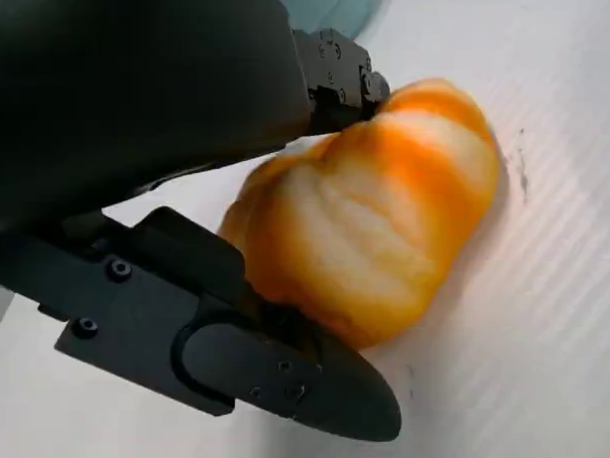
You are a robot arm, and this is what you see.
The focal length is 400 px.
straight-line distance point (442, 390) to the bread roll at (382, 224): 50 millimetres
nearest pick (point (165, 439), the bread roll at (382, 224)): the bread roll at (382, 224)
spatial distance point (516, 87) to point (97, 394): 280 millimetres
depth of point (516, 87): 143 millimetres
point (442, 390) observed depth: 110 millimetres
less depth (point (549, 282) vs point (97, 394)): point (549, 282)
